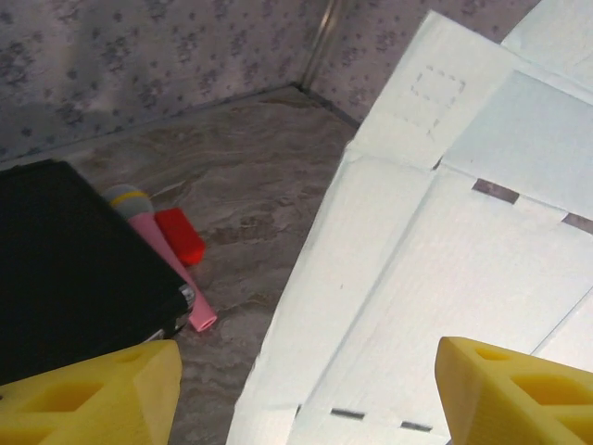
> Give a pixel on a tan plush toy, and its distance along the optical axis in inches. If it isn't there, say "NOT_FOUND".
NOT_FOUND
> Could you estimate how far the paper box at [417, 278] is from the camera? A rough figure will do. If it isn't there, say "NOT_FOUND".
6 inches
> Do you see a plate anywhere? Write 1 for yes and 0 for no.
0
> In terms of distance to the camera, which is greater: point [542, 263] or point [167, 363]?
Point [542, 263]
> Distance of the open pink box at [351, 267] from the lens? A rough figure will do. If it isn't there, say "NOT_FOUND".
NOT_FOUND
